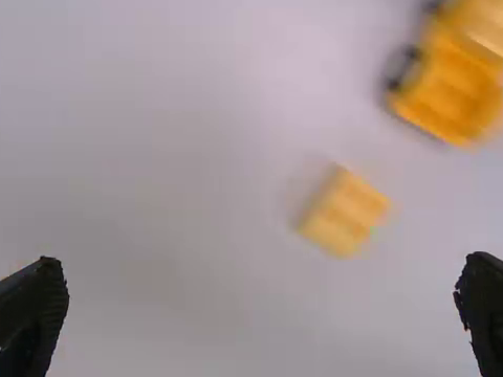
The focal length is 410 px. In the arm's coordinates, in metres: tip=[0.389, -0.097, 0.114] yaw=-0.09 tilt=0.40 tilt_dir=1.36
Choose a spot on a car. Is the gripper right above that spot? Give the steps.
Car: pixel (478, 52)
Where the gripper would land: (250, 174)
Offset right in the picture: about 0.120 m
Offset up in the picture: about 0.068 m
Picture right, in the arm's axes = (cos(yaw), sin(yaw)) = (cos(-0.09), sin(-0.09)) = (0.996, -0.090)
Picture up, in the arm's axes = (-sin(yaw), cos(yaw)) = (0.090, 0.996)
Move = offset right * picture right + offset up * picture up = 0.120 * (0.996, -0.090) + 0.068 * (0.090, 0.996) = (0.126, 0.057) m
Goal = tip + move = (0.389, -0.097) + (0.126, 0.057) = (0.515, -0.040) m
Length of the move = sqrt(0.126^2 + 0.057^2) = 0.138 m
Lined up (within 0.02 m)? 0.138 >= 0.02, so no
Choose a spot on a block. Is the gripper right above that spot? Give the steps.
Block: pixel (345, 212)
Where the gripper would land: (250, 174)
Offset right in the picture: about 0.053 m
Offset up in the picture: about -0.019 m
Picture right, in the arm's axes = (cos(yaw), sin(yaw)) = (cos(-0.09), sin(-0.09)) = (0.996, -0.090)
Picture up, in the arm's axes = (-sin(yaw), cos(yaw)) = (0.090, 0.996)
Move = offset right * picture right + offset up * picture up = 0.053 * (0.996, -0.090) + (-0.019) * (0.090, 0.996) = (0.051, -0.024) m
Goal = tip + move = (0.389, -0.097) + (0.051, -0.024) = (0.440, -0.121) m
Length of the move = sqrt(0.051^2 + (-0.024)^2) = 0.056 m
Lined up (within 0.02 m)? 0.056 >= 0.02, so no
